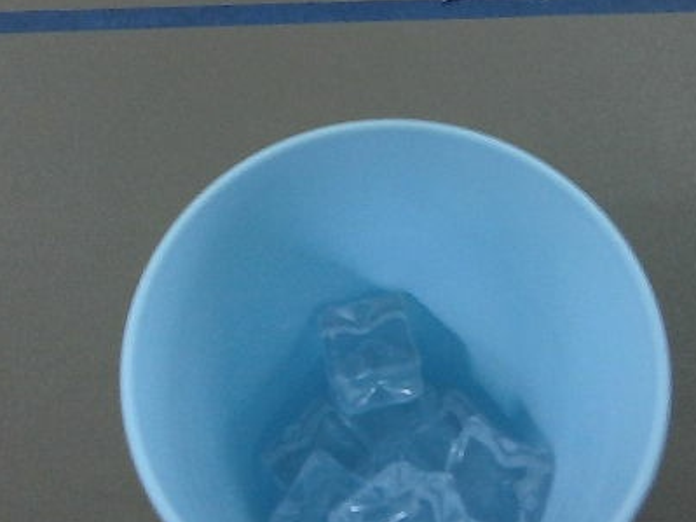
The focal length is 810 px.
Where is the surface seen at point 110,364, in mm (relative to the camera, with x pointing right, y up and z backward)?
(-60, -26, -208)

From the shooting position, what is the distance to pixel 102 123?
24.5cm

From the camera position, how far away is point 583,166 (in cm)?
23.2

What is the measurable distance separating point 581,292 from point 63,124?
17.3 centimetres

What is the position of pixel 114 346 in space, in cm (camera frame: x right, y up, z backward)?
(-6.0, -2.2, -21.1)

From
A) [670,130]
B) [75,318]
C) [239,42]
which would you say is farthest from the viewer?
[239,42]

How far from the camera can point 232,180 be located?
0.129m

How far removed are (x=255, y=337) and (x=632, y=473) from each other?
0.242 ft

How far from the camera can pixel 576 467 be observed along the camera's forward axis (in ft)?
0.463

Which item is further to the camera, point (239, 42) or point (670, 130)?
point (239, 42)

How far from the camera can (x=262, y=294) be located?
5.96 inches

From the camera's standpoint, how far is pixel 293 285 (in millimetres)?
156

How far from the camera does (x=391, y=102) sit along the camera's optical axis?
24.5cm

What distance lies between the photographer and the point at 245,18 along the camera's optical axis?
0.866ft

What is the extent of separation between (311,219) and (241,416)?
42mm

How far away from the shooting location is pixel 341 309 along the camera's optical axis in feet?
0.545

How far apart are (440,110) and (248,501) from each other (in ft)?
0.435

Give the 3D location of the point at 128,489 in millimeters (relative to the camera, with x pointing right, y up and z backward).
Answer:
(-51, -53, -193)

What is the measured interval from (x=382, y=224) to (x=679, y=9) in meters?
0.167

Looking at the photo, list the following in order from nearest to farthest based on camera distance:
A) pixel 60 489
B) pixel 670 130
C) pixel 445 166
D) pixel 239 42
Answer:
pixel 445 166 → pixel 60 489 → pixel 670 130 → pixel 239 42

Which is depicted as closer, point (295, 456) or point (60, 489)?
point (295, 456)

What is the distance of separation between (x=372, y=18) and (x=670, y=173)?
0.106 metres

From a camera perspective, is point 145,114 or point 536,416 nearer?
point 536,416
